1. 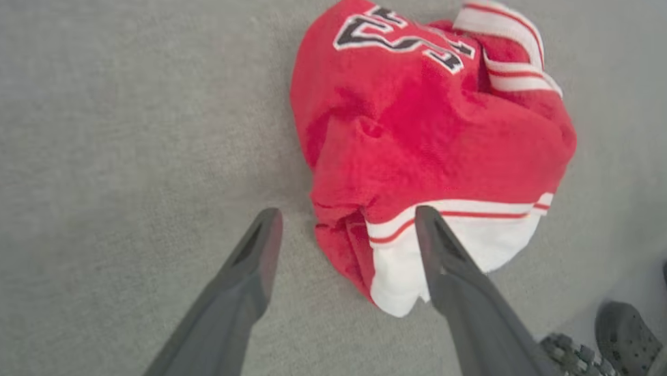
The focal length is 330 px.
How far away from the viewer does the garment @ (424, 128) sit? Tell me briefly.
The depth is 6.8 inches.
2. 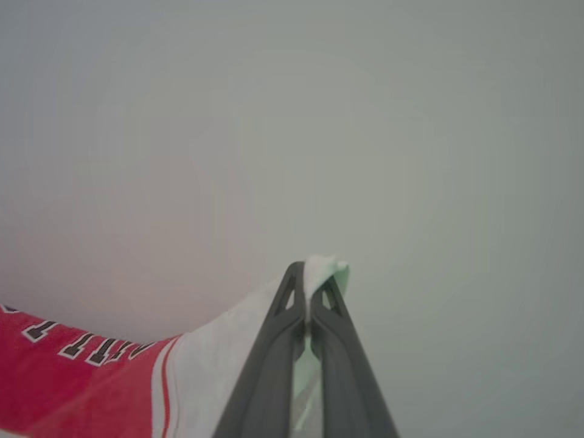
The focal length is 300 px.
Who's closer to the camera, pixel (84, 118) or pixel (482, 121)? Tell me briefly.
Pixel (482, 121) is closer.
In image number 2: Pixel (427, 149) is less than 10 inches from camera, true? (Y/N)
Y
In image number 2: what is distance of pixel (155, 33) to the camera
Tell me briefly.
About 8.4 inches.
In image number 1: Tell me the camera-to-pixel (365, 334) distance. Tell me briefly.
I'd say 9.0 inches.
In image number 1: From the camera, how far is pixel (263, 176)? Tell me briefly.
Somewhere near 8.7 inches.
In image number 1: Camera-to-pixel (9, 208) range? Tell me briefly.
7.1 inches from the camera.
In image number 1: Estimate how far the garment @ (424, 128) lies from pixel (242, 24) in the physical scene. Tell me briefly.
About 6.1 inches, straight-line.
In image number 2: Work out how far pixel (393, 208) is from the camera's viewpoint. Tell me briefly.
The camera is 8.0 inches from pixel (393, 208).
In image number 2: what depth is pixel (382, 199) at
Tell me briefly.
Its depth is about 8.0 inches.
